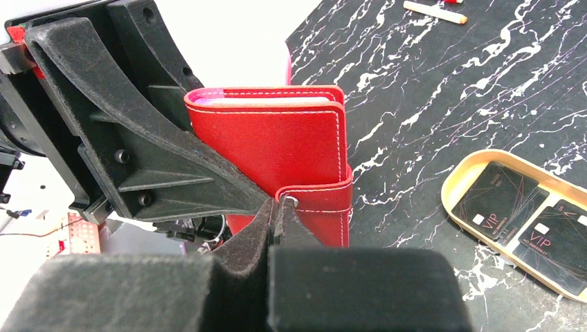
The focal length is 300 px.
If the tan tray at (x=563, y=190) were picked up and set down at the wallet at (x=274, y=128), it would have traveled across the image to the left.
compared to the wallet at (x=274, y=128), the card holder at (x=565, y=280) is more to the right in this shot.
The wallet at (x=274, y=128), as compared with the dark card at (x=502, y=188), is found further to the left in the image.
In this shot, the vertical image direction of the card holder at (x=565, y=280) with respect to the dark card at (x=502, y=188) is down.
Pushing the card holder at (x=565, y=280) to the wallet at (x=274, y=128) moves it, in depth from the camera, closer
